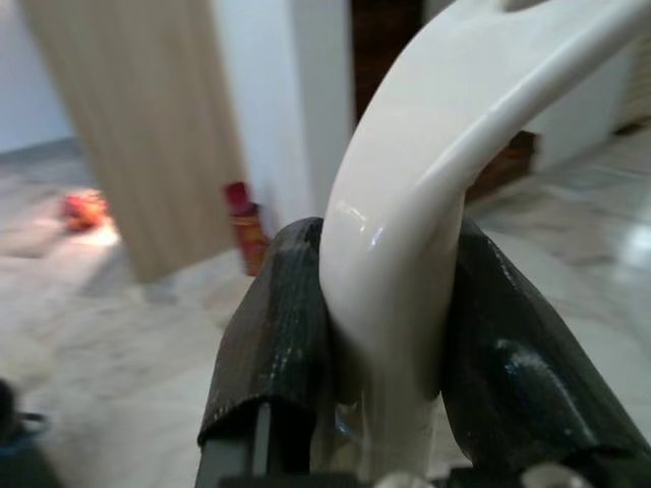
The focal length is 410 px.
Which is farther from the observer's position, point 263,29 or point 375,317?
point 263,29

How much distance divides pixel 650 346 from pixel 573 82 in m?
1.167

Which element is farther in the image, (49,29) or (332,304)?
(49,29)

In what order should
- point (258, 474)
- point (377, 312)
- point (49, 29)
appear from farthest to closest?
point (49, 29) → point (258, 474) → point (377, 312)

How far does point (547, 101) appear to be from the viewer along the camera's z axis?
0.256 feet

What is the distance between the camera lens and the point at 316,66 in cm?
89.4

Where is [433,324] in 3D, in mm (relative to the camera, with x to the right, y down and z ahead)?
(17, 13, 63)

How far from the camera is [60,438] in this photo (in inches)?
35.62

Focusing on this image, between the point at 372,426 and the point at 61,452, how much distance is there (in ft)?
3.542

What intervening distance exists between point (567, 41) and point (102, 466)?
1.058 metres

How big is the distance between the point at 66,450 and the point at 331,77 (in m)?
0.994

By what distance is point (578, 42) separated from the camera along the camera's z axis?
69mm

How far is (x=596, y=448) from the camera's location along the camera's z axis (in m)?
0.075

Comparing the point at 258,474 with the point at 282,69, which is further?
the point at 282,69

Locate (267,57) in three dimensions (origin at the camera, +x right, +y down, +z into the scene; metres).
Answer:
(-0.136, -0.423, 0.965)

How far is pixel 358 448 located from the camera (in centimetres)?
7.2

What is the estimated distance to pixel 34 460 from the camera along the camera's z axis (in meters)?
0.788

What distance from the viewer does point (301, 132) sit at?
0.965 m

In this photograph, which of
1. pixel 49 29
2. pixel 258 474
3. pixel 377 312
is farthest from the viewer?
pixel 49 29

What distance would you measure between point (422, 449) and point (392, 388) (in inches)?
1.06

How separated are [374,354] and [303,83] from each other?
91.0cm

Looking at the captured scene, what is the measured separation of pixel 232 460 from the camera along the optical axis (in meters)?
0.080

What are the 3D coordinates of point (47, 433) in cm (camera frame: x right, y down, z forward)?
(-62.0, 43.8, 91.8)
